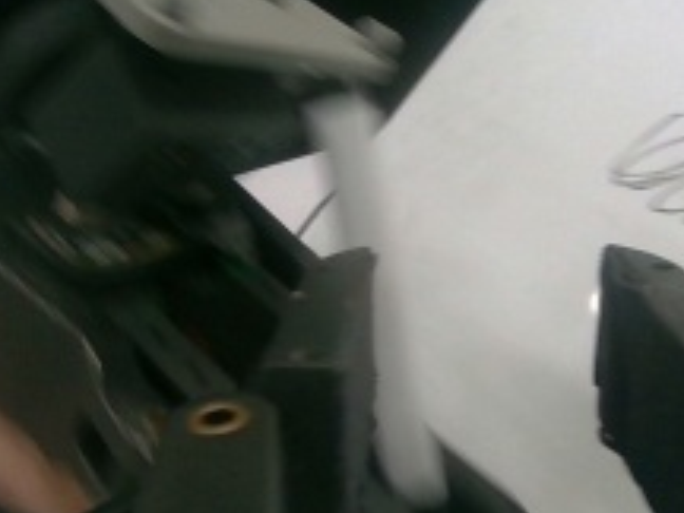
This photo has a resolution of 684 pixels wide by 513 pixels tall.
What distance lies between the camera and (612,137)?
27.1cm

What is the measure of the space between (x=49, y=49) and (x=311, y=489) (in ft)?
0.292

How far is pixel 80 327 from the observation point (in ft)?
0.419

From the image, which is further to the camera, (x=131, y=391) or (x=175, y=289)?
(x=175, y=289)

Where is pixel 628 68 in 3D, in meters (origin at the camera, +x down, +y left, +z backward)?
(-0.080, -0.122, -0.281)

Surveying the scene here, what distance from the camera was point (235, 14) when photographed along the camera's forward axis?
0.117m

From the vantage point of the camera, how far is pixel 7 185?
0.140 metres

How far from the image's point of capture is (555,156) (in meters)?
0.286

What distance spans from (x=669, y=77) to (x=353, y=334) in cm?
24.1

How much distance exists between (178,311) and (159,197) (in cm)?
2.6

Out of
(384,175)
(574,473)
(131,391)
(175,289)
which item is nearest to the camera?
(131,391)

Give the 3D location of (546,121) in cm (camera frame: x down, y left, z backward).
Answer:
(-6.0, -9.1, -29.9)

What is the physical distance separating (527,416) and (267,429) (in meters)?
0.193

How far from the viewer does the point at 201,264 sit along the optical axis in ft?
0.496

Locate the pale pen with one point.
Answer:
(387,305)

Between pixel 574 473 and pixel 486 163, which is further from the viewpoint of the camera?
pixel 486 163

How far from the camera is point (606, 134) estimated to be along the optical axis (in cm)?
27.4

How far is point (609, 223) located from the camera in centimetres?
25.4
